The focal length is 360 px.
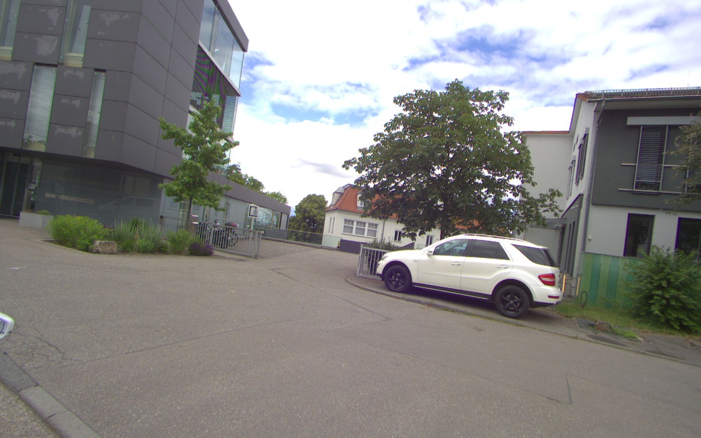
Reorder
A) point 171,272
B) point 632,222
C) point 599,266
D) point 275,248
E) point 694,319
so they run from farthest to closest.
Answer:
point 275,248 > point 632,222 > point 599,266 > point 694,319 > point 171,272

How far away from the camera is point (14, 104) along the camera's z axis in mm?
13614

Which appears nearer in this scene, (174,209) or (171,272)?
(171,272)

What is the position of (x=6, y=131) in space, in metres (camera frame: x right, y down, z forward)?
(-13.09, -3.53, 13.64)

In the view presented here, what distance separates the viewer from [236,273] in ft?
31.3

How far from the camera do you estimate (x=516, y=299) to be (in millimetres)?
8271

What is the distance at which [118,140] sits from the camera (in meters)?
13.1

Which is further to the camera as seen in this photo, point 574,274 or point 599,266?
point 574,274

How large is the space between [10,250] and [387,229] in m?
34.8

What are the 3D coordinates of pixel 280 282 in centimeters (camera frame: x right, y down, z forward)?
(-183, 133, 926)

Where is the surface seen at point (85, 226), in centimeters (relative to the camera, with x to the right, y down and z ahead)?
(-720, -7, 973)

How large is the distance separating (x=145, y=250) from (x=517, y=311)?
35.1 feet

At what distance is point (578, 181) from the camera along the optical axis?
17.1m

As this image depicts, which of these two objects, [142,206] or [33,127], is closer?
[33,127]

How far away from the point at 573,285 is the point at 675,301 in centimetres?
545

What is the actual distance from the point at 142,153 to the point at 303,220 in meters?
56.4

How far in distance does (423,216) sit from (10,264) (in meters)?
10.6

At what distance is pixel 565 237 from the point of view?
19.0m

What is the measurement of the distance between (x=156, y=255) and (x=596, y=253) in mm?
16057

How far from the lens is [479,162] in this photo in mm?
11135

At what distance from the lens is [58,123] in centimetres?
1341

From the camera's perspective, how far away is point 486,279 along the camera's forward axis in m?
8.60

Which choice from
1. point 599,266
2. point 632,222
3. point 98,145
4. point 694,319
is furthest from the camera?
point 632,222
